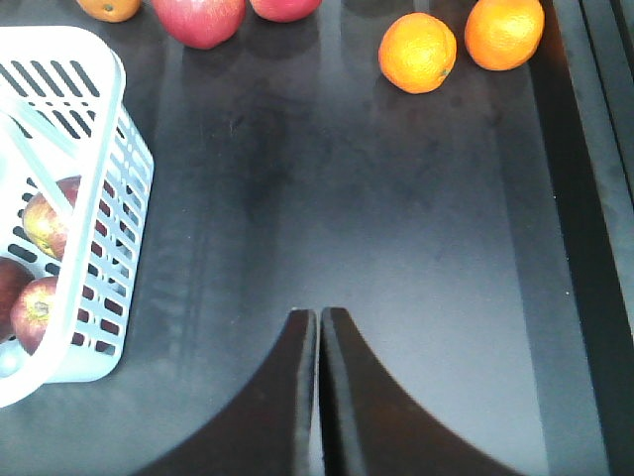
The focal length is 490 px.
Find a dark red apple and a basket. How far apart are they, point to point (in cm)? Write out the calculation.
Dark red apple: at (201, 24), depth ≈ 49.3 cm
Basket: at (62, 61), depth ≈ 38.0 cm
Gap in the image plane ≈ 10.8 cm
Depth gap = 49.3 - 38.0 = 11.3 cm
Distance = √(gap in the image plane² + depth gap²) = √(10.8² + 11.3²) = 15.6 cm
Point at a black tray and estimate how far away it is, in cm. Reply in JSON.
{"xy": [441, 213], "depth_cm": 46.0}
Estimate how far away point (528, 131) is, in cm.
48.5
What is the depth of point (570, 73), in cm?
43.5
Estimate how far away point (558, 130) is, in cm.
45.6
